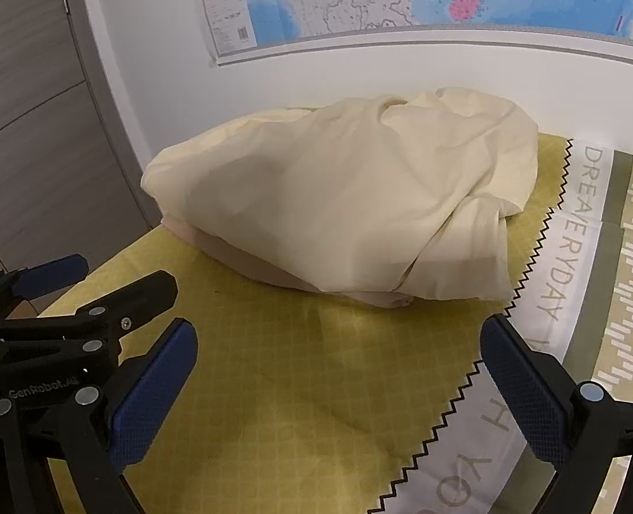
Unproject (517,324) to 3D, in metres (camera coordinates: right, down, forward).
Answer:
(0.131, 0.047, 0.204)

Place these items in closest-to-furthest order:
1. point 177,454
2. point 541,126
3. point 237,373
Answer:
point 177,454 < point 237,373 < point 541,126

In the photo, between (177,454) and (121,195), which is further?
(121,195)

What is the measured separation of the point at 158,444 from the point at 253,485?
0.065m

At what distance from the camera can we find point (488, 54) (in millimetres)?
268

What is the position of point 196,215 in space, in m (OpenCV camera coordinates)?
(-0.099, -0.033, 0.278)

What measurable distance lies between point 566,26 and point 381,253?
0.848 ft

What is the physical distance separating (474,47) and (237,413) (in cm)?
36.7

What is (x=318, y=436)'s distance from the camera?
0.184 meters

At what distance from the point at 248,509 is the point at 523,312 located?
209 mm

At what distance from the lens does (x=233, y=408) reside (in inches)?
8.00

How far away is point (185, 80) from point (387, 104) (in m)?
0.597

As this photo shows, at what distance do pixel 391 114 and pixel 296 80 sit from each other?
0.879 ft

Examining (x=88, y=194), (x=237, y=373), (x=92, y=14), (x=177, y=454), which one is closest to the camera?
(x=177, y=454)

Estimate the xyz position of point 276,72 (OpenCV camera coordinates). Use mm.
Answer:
(-64, -280, 485)

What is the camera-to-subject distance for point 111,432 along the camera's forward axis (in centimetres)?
6.5

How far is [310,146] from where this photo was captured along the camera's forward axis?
26.5 cm

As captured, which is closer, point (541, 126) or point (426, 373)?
point (426, 373)

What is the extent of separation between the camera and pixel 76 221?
3.480 ft

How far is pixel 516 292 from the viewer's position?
22.2cm

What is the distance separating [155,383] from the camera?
83mm

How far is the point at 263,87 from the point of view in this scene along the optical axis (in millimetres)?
528

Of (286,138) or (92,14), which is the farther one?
(92,14)
